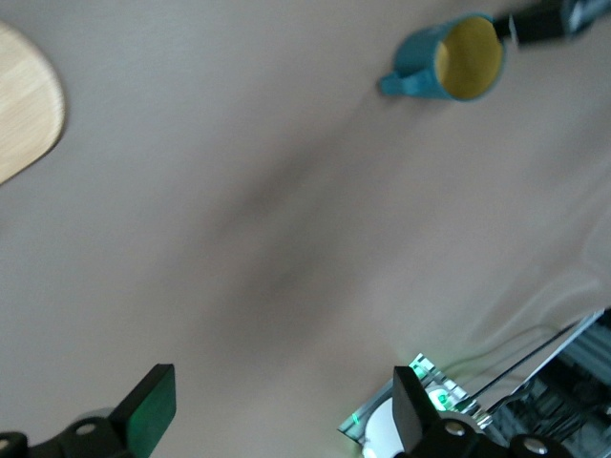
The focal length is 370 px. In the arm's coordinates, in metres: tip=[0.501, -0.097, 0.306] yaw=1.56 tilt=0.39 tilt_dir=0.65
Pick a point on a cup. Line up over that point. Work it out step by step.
Cup: pixel (452, 62)
Where the gripper would land: (234, 189)
Offset right in the image ~ 0.262 m
Offset up in the image ~ 0.135 m
Image right, in the arm's axes = (cos(yaw), sin(yaw)) = (cos(1.56), sin(1.56)) = (0.011, 1.000)
Image up, in the arm's axes = (-sin(yaw), cos(yaw)) = (-1.000, 0.011)
Move = offset right * image right + offset up * image up = 0.262 * (0.011, 1.000) + 0.135 * (-1.000, 0.011) = (-0.132, 0.263) m
New position = tip + move = (0.501, -0.097) + (-0.132, 0.263) = (0.369, 0.166) m
Distance to move = sqrt((-0.132)**2 + 0.263**2) = 0.294 m
Lined up before moving (within 0.02 m)? 0.294 >= 0.02, so no
